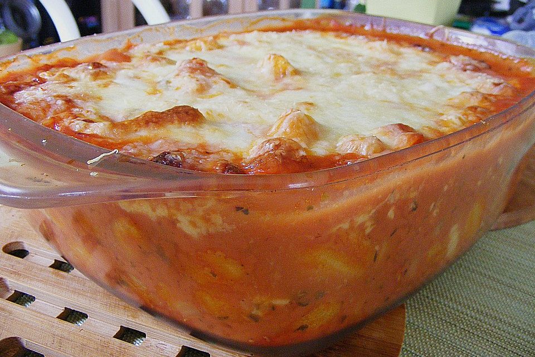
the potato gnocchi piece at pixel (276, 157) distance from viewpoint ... 0.295 m
